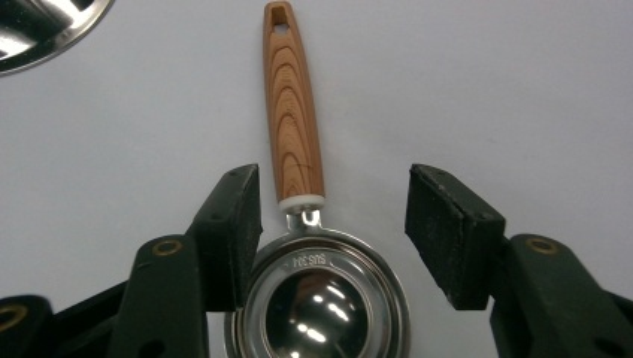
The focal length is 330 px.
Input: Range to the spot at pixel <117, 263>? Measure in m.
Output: 0.151
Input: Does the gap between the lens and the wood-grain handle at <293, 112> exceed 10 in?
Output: nope
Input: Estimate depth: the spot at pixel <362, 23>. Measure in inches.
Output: 7.5
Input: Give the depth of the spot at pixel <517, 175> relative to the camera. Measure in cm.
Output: 15.7
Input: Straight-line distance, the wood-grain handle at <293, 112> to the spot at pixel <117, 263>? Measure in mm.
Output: 109
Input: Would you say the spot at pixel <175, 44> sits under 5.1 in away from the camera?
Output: nope
